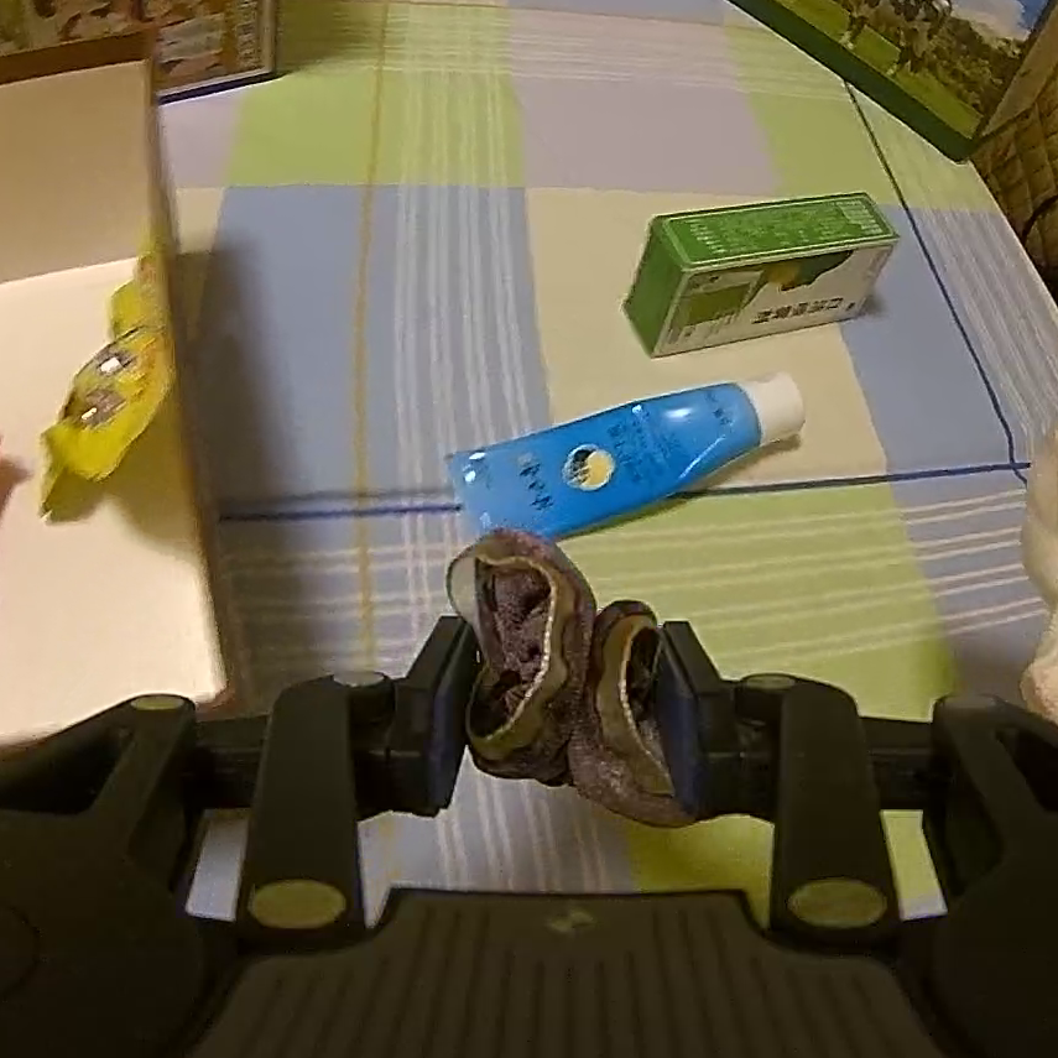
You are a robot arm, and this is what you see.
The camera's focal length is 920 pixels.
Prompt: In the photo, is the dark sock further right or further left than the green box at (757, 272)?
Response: Left

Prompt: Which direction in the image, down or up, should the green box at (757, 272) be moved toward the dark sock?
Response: Down

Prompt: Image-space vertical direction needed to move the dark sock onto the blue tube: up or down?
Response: Up

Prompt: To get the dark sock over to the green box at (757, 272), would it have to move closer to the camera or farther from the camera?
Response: Farther

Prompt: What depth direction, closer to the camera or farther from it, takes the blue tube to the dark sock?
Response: Closer

